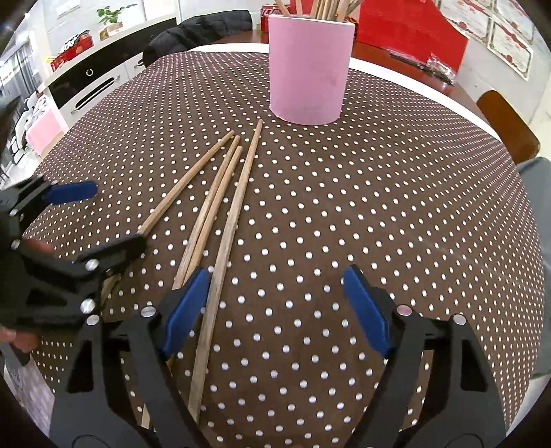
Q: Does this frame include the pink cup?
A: yes
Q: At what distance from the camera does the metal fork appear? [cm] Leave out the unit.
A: no metal fork in view
